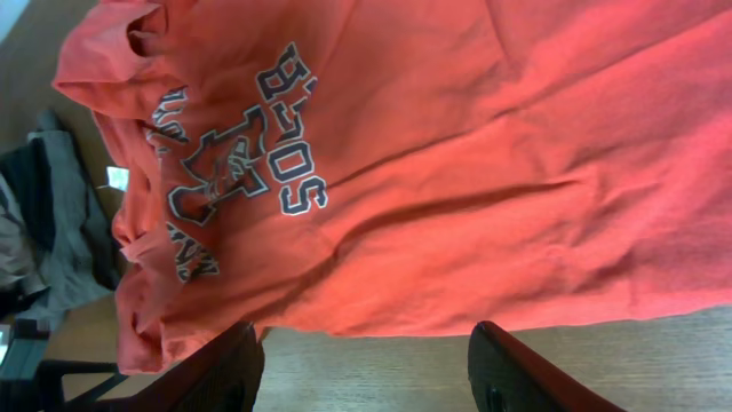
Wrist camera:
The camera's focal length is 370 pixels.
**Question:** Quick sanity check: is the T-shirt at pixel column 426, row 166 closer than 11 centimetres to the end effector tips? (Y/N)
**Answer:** N

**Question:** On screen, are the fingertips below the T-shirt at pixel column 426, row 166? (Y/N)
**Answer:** Y

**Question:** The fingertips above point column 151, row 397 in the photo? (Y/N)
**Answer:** Y

